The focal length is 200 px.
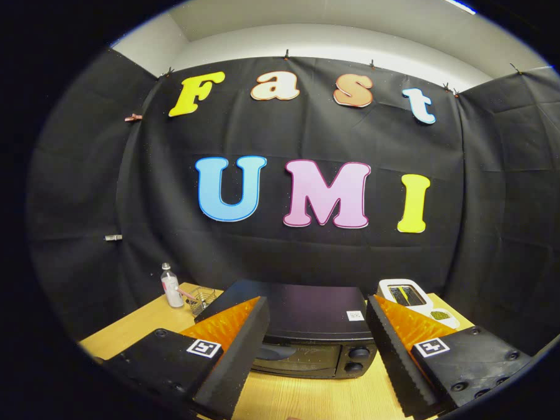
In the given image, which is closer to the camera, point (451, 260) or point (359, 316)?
point (359, 316)

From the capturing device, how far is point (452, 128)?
790 mm

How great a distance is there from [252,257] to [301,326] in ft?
1.830

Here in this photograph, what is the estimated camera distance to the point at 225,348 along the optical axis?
0.072 metres

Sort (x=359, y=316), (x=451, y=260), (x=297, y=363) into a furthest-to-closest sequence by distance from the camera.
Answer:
1. (x=451, y=260)
2. (x=359, y=316)
3. (x=297, y=363)

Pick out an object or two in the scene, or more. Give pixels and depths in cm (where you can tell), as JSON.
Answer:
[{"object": "long handle", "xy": [276, 352], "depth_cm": 24.3}, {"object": "worktop", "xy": [311, 396]}, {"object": "small white sticker", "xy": [355, 315], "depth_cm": 32.5}, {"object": "small clear plastic bottle", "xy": [169, 287]}, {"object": "small wire basket", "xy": [201, 298]}]

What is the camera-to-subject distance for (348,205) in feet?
2.717

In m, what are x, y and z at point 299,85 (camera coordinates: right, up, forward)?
(0.064, 0.710, 0.834)

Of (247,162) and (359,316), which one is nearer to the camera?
(359,316)

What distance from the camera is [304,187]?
83.7 centimetres

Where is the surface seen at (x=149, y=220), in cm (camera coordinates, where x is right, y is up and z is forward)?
(-65.4, -5.2, 85.8)

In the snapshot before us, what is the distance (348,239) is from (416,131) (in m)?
0.758

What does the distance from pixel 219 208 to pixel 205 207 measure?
0.223 feet

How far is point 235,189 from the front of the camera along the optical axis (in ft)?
2.781

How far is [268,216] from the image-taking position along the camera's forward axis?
840 mm

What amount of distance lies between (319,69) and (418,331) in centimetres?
122.5

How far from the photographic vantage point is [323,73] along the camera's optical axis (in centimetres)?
83.5

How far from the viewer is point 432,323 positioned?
0.069 metres
